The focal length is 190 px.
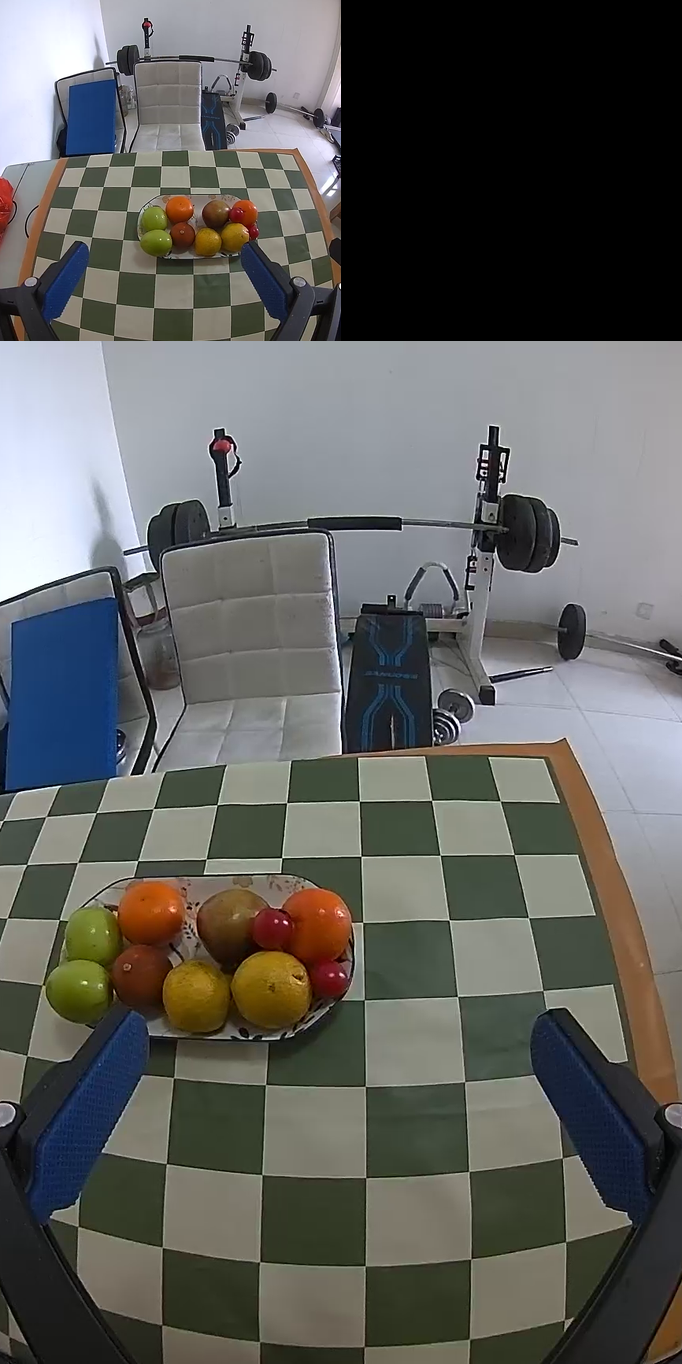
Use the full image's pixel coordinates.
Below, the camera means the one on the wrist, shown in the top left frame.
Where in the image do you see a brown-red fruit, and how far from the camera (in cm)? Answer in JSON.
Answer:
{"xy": [215, 214], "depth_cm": 37.2}

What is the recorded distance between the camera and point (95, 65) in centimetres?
150.0

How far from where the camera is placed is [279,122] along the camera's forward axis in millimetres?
2027

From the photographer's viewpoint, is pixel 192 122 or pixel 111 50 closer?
pixel 192 122

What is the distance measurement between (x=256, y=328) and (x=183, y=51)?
2.215m

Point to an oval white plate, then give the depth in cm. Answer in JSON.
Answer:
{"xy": [219, 255], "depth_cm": 34.6}

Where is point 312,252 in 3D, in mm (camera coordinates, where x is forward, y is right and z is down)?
(350, 384, 205)

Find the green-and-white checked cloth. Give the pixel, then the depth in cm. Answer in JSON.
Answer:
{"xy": [179, 288], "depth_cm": 32.5}

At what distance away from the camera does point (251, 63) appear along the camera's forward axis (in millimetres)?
1517

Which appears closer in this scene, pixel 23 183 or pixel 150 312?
pixel 150 312

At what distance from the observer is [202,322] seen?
0.899 ft

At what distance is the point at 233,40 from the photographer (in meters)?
1.598

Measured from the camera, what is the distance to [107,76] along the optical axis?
942mm

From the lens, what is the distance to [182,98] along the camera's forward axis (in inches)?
42.40

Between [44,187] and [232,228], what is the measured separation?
21.99 inches

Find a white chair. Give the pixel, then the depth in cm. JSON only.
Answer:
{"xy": [168, 106], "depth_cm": 111.5}

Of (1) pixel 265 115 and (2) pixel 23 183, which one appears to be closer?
(2) pixel 23 183

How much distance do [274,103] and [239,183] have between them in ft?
6.742

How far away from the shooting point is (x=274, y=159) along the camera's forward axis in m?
0.564

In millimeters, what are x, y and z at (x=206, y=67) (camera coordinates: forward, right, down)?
(1881, 422, -1192)

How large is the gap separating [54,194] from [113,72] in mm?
796
